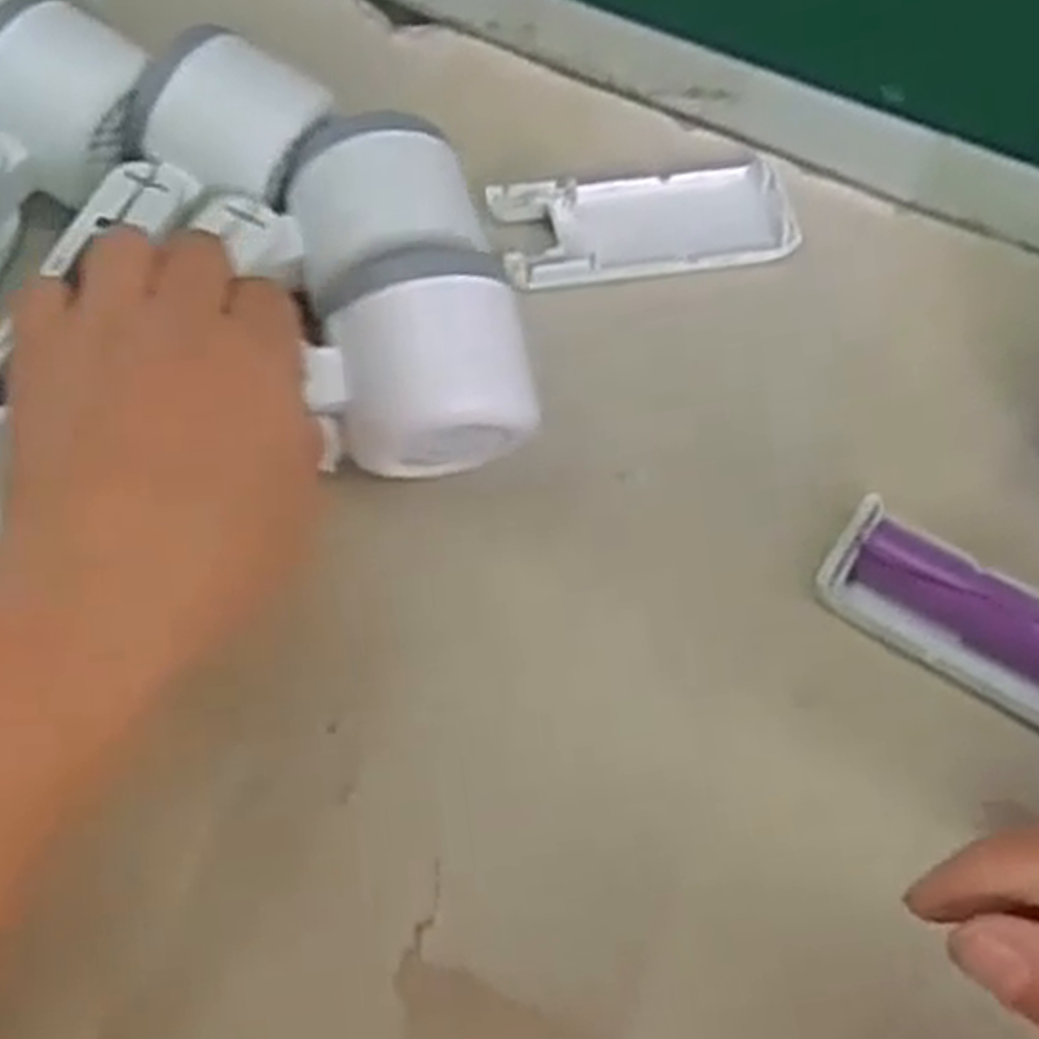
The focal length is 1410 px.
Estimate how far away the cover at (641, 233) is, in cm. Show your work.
Endpoints: (500, 229), (790, 201)
Physical size ≈ 10.2 cm
Size in the image = √((790 - 500)² + (229 - 201)²) = 291 px
Distance = focal length × physical size / size in the image = 1410 × 10.2 / 291 = 49.4 cm
